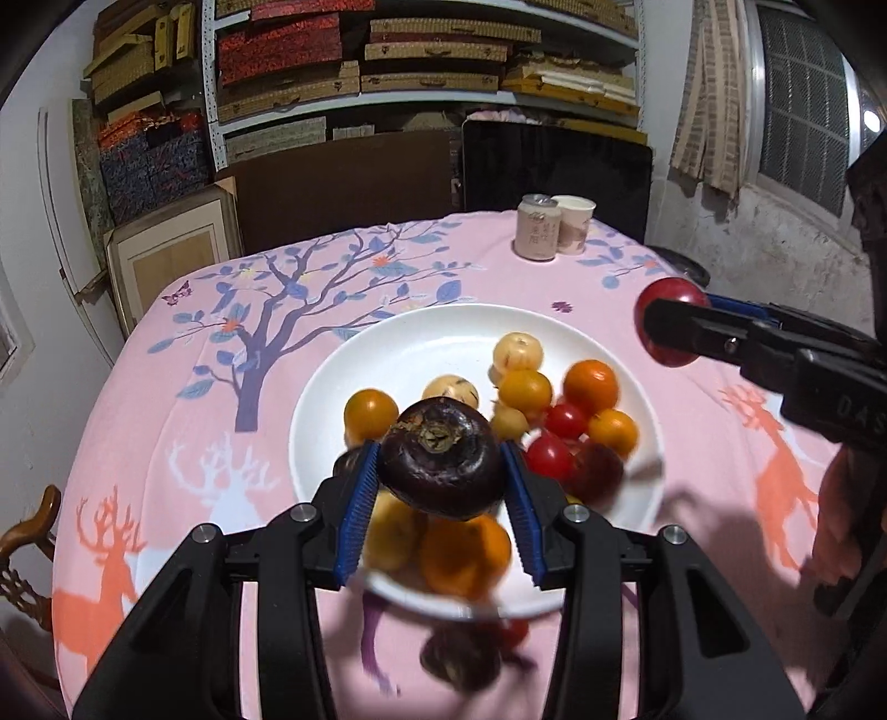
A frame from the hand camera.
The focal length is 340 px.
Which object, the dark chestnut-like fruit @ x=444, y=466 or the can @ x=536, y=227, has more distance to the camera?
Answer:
the can
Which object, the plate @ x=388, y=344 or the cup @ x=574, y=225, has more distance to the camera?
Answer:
the cup
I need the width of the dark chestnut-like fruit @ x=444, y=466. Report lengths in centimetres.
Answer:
approximately 4.5 centimetres
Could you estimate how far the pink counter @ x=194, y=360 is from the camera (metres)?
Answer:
approximately 0.314 metres
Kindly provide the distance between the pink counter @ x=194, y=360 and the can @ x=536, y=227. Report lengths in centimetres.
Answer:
approximately 47.5 centimetres
